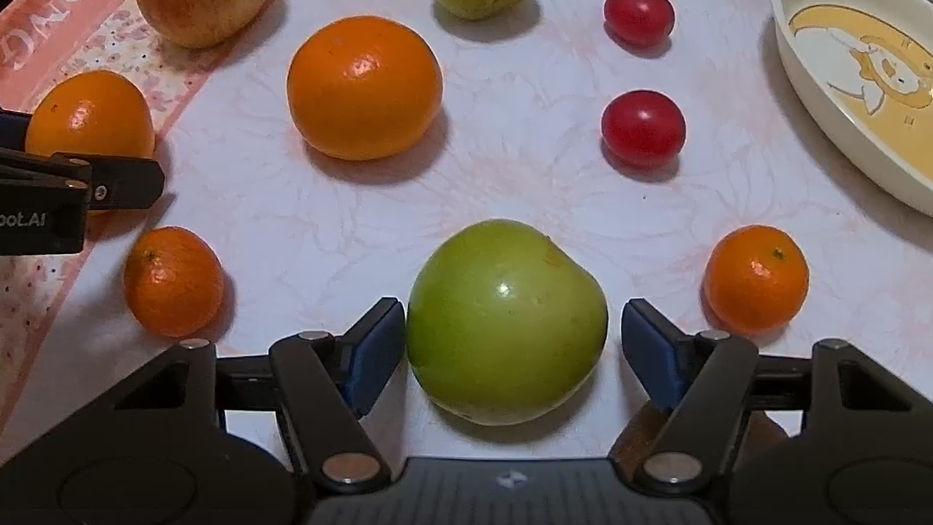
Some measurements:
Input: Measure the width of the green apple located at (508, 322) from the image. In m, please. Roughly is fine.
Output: 0.05 meters
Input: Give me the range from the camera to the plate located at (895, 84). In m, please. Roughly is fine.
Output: 0.27 meters
